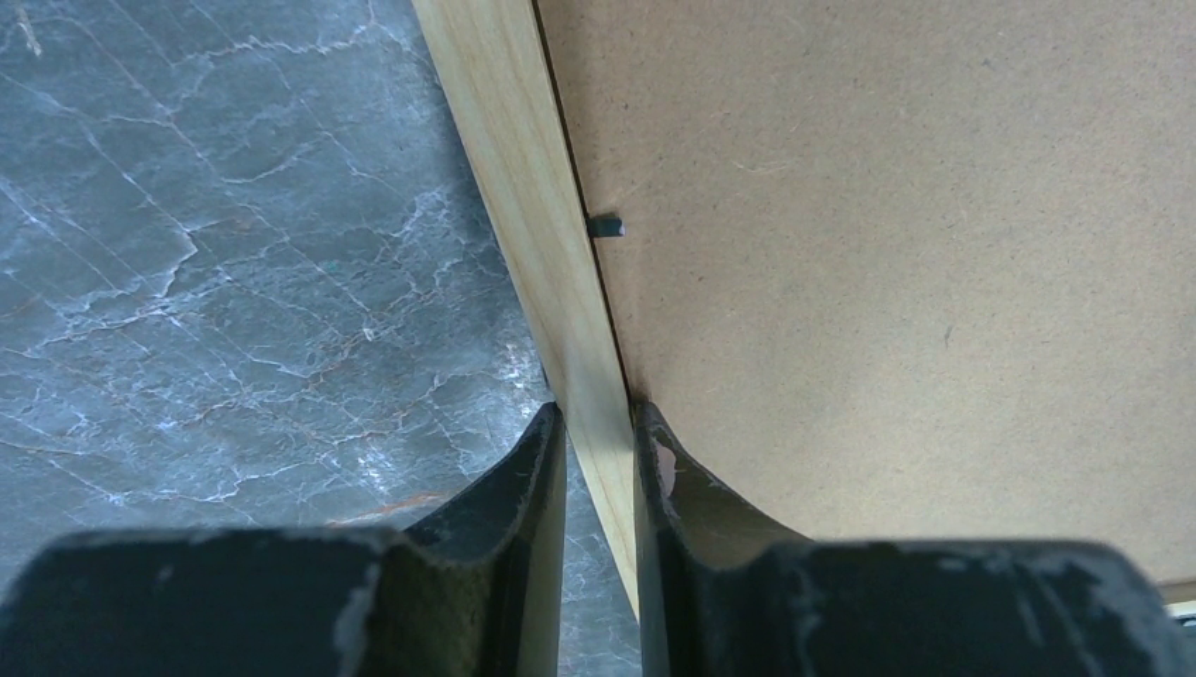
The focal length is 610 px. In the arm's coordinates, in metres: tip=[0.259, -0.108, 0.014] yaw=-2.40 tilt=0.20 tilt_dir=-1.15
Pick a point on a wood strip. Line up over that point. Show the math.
Wood strip: at (480, 31)
Spot straight below the gripper: (598, 401)
Gap right in the picture: about -0.017 m
Gap up in the picture: about 0.087 m
Picture right, in the arm's axes = (cos(yaw), sin(yaw)) = (cos(-2.40), sin(-2.40)) = (-0.737, -0.675)
Picture up, in the arm's axes = (-sin(yaw), cos(yaw)) = (0.675, -0.737)
Move = gap right * picture right + gap up * picture up = -0.017 * (-0.737, -0.675) + 0.087 * (0.675, -0.737) = (0.071, -0.053) m
Target = tip + move = (0.259, -0.108) + (0.071, -0.053) = (0.330, -0.161) m
Length of the move = sqrt(0.071^2 + (-0.053)^2) = 0.089 m
Lined up to begin with (within 0.02 m)? 0.089 >= 0.02, so no
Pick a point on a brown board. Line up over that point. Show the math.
Brown board: at (890, 172)
Spot straight below the gripper: (598, 401)
Gap right in the picture: about 0.056 m
Gap up in the picture: about 0.060 m
Picture right, in the arm's axes = (cos(yaw), sin(yaw)) = (cos(-2.40), sin(-2.40)) = (-0.737, -0.675)
Picture up, in the arm's axes = (-sin(yaw), cos(yaw)) = (0.675, -0.737)
Move = gap right * picture right + gap up * picture up = 0.056 * (-0.737, -0.675) + 0.060 * (0.675, -0.737) = (-0.001, -0.082) m
Target = tip + move = (0.259, -0.108) + (-0.001, -0.082) = (0.258, -0.190) m
Length of the move = sqrt((-0.001)^2 + (-0.082)^2) = 0.082 m
Lined up to begin with (within 0.02 m)? 0.082 >= 0.02, so no
